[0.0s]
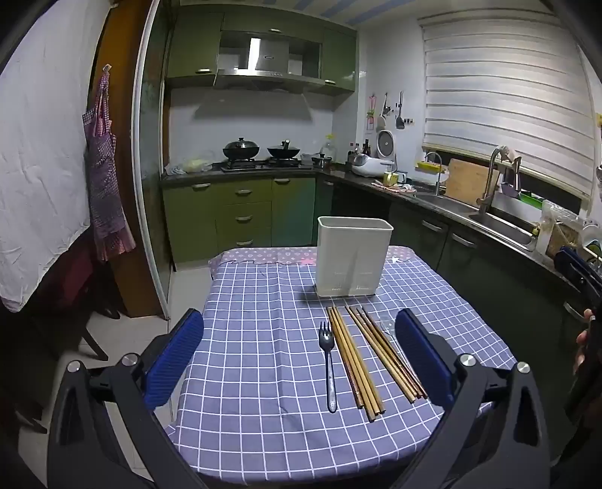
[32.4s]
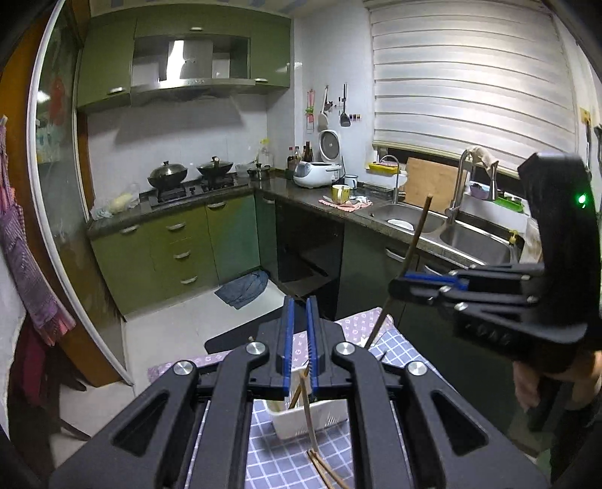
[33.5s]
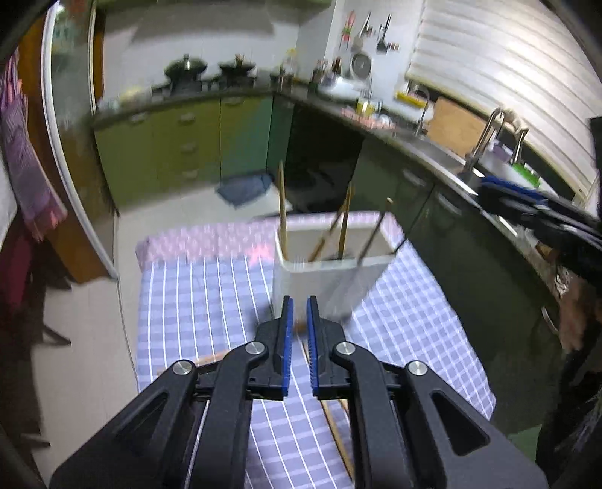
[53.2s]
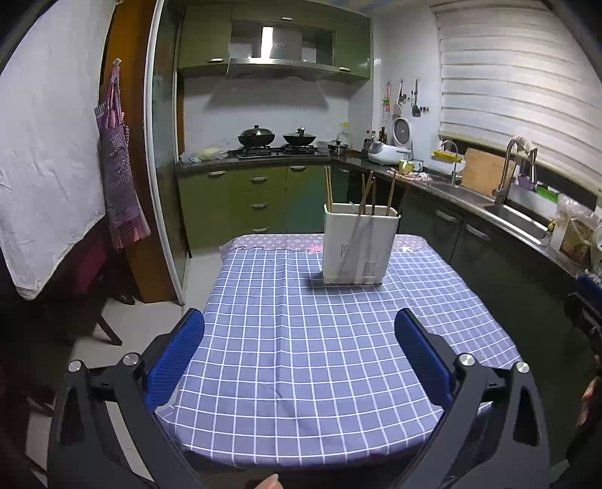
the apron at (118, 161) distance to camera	0.83 m.
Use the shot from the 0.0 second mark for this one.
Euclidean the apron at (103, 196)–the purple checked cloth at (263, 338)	1.10 m.
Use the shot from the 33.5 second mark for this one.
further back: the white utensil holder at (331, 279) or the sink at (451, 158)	The sink.
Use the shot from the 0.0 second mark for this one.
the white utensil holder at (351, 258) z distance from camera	0.44 m.
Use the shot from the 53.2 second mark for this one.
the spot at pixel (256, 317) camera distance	0.40 m.
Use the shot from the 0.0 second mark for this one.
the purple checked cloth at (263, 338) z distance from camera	0.37 m.
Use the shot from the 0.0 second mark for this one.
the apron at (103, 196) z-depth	0.83 m.
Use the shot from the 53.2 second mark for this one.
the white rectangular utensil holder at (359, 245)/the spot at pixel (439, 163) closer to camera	The white rectangular utensil holder at (359, 245).
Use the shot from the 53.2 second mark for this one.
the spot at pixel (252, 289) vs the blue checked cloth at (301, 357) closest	The blue checked cloth at (301, 357).
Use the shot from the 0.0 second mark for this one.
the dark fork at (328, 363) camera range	0.33 m.
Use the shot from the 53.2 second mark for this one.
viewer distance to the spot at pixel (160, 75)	0.96 m.
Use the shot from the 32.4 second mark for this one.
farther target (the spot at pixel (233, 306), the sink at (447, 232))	The spot at pixel (233, 306).
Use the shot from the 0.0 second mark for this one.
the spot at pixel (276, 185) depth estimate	1.85 m.
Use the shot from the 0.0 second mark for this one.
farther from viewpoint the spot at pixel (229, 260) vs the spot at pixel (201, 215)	The spot at pixel (201, 215).
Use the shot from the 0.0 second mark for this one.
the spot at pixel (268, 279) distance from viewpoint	0.54 m.
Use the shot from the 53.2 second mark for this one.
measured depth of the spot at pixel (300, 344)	0.35 m.
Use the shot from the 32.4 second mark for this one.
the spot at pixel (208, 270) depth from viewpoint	1.72 m.
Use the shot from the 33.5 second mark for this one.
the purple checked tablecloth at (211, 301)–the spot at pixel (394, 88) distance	1.64 m.
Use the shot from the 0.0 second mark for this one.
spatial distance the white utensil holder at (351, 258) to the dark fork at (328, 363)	0.21 m.
